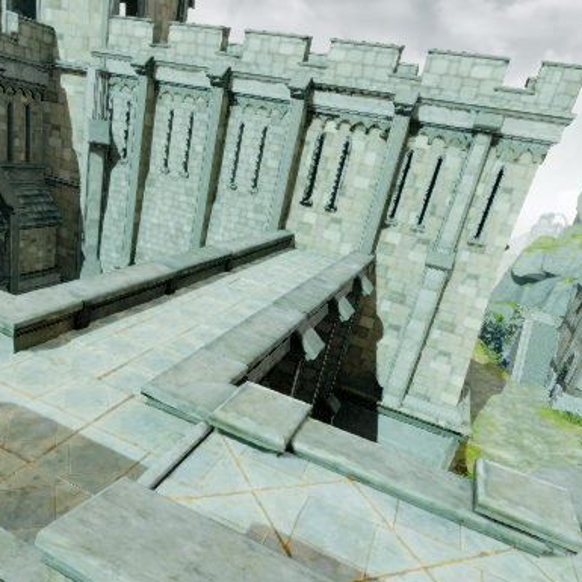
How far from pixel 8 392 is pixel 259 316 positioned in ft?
15.4

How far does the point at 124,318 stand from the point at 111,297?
56 cm

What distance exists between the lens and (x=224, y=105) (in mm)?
19134

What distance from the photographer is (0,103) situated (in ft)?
63.4

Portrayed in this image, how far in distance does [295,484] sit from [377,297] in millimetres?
14204

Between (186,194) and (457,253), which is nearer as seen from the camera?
(457,253)

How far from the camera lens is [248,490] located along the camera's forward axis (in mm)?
4865

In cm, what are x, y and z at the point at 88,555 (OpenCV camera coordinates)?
(-88, 115, 191)

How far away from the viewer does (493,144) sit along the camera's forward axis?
55.7 ft

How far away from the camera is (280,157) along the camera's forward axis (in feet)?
60.8

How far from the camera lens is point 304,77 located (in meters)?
17.7

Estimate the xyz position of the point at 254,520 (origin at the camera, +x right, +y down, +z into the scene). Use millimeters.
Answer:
(-357, 2226, 4476)

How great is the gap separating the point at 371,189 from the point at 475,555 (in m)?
15.0

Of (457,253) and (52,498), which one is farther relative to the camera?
(457,253)

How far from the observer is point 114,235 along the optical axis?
2193 centimetres

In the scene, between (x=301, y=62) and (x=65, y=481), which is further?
(x=301, y=62)

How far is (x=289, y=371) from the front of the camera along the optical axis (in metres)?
10.3

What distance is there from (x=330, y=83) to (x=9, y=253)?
572 inches

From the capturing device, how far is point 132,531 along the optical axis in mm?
2145

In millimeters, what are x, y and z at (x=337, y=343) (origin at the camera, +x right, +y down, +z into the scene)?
(1500, 1850, 16665)

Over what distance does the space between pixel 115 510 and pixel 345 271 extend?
508 inches

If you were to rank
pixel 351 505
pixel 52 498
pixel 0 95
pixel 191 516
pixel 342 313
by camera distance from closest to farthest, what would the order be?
pixel 191 516, pixel 52 498, pixel 351 505, pixel 342 313, pixel 0 95

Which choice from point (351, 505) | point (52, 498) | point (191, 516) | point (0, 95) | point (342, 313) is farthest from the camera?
point (0, 95)
